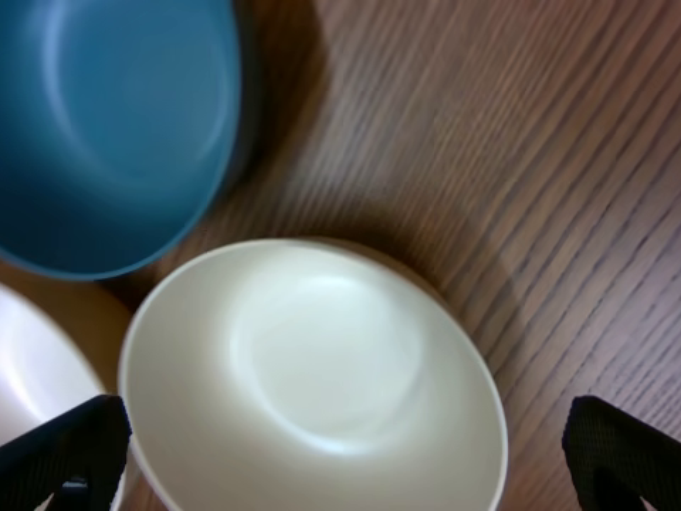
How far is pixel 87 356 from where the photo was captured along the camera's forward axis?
218 millimetres

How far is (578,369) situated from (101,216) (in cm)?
25.7

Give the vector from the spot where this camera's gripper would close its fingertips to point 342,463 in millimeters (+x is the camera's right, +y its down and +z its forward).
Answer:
(2, 83, 165)

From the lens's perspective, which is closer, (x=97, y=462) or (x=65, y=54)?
(x=97, y=462)

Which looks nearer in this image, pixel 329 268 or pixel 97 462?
pixel 97 462

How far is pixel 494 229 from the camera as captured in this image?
22.4 cm

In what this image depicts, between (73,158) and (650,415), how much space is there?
33.0 cm

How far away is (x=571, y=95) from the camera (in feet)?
0.66

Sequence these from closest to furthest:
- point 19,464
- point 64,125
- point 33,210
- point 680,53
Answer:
point 19,464
point 680,53
point 33,210
point 64,125

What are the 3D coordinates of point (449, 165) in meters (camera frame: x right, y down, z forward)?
(0.052, -0.043, 0.221)

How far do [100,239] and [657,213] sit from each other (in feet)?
0.86

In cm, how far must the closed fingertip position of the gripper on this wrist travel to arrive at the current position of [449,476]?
15.2

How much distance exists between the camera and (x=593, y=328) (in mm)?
224

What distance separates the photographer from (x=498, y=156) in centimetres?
21.5

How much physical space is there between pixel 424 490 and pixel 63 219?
0.23 metres

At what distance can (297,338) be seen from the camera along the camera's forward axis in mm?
264

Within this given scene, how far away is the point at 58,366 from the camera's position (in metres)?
0.31

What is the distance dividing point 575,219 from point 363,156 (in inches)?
4.10

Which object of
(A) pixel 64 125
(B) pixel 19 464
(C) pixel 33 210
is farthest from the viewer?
(A) pixel 64 125

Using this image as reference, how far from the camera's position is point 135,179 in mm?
250

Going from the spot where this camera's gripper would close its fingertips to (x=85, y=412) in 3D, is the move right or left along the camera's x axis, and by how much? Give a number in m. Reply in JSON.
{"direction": "left", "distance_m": 0.046}

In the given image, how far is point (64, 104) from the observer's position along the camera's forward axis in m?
0.25

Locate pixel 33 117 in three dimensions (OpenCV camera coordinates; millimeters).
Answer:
(-166, -75, 246)

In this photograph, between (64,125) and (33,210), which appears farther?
(64,125)

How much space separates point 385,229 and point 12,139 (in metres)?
0.20

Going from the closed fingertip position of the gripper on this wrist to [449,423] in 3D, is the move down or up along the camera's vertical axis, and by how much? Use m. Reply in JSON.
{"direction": "down", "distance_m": 0.048}

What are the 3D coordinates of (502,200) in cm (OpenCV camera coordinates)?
(7.7, -2.6, 21.9)
